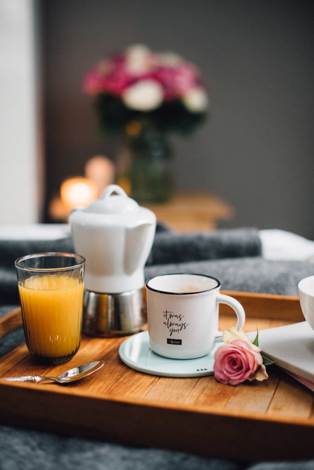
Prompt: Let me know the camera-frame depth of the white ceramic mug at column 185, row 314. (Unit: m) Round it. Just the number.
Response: 0.81

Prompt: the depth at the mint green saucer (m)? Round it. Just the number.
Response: 0.82

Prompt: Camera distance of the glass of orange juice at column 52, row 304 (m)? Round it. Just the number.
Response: 0.83

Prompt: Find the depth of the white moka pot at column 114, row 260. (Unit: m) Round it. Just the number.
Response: 0.90

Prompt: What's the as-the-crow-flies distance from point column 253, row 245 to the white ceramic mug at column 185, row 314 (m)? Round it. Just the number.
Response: 0.44

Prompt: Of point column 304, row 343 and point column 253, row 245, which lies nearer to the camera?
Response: point column 304, row 343

